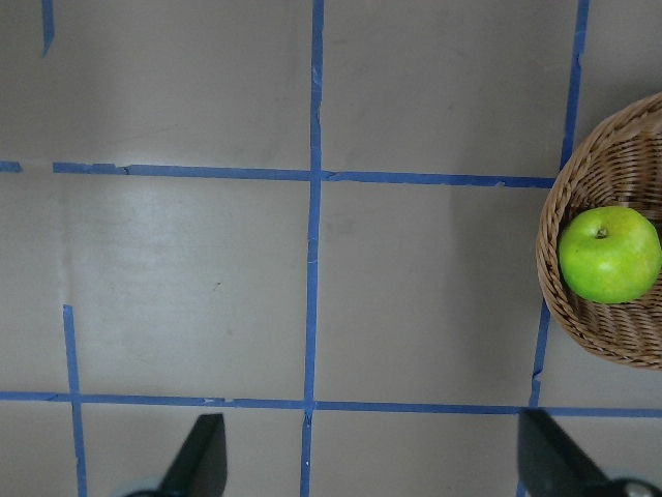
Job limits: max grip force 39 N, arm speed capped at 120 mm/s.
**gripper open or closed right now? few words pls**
Open, fingers wide apart

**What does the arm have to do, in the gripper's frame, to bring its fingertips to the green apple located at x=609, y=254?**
21.7cm to the right, 2.6cm up and 24.3cm forward

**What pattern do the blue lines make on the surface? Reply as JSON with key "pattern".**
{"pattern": "grid"}

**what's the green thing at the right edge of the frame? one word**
Apple

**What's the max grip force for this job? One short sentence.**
The max grip force is 39 N.

